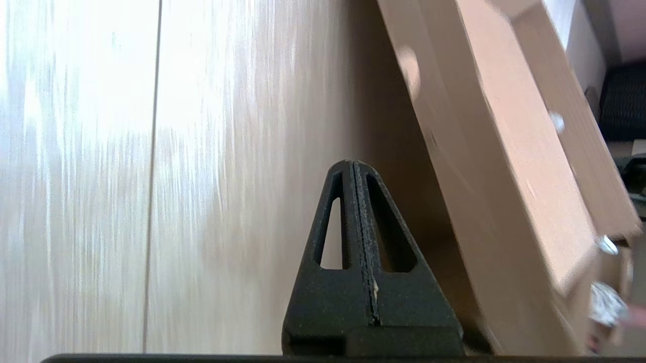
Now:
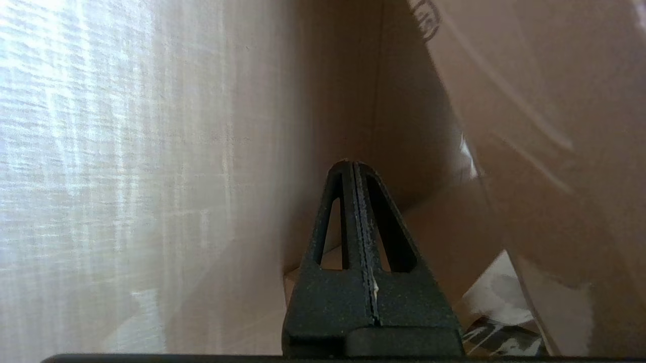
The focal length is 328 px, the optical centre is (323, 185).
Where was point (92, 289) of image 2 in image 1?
[228, 276]
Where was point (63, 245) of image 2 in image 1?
[217, 250]
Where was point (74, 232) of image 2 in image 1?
[222, 243]
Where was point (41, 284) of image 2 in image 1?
[207, 271]
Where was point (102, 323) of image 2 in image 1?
[232, 298]
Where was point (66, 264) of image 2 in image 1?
[218, 261]
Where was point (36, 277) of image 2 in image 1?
[205, 267]
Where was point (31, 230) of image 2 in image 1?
[204, 241]
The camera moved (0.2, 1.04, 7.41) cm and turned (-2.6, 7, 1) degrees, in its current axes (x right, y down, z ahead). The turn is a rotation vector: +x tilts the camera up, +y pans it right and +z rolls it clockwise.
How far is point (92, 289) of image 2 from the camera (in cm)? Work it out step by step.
In image 1: (228, 276)
Lens distortion: small
Corrected for the turn = (228, 276) rotated by (2.6, -7, -1) degrees = (186, 266)
Disparity in x = 186 - 92 = 94 px
Pixels from centre = 186 - 323 = -137 px
Depth = (focal length * move right - pixels from centre * move ahead) / disparity = (328 * 0.2 - (-137) * 7.41) / 94 = (65.6 - (-1015.17)) / 94 = 1080.77 / 94 = 11.5 cm
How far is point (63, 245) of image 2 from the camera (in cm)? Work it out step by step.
In image 1: (217, 250)
Lens distortion: small
Corrected for the turn = (217, 250) rotated by (2.6, -7, -1) degrees = (173, 240)
Disparity in x = 173 - 63 = 110 px
Pixels from centre = 173 - 323 = -150 px
Depth = (focal length * move right - pixels from centre * move ahead) / disparity = (328 * 0.2 - (-150) * 7.41) / 110 = (65.6 - (-1111.5)) / 110 = 1177.1 / 110 = 10.7 cm
